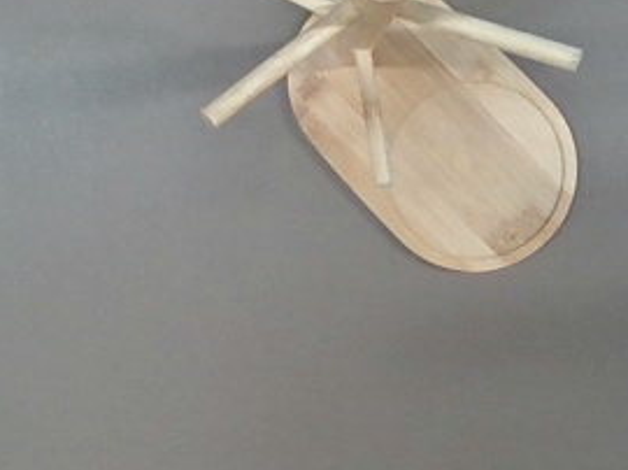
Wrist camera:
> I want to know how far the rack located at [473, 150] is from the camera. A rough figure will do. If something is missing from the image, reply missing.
24 inches
